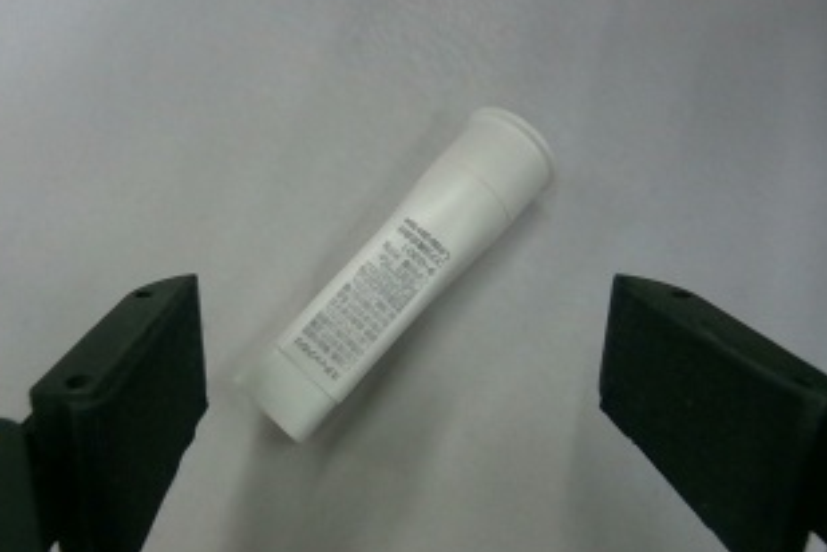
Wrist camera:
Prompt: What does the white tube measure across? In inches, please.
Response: 0.8 in

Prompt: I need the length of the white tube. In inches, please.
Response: 3.7 in

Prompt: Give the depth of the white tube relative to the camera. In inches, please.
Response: 5.3 in

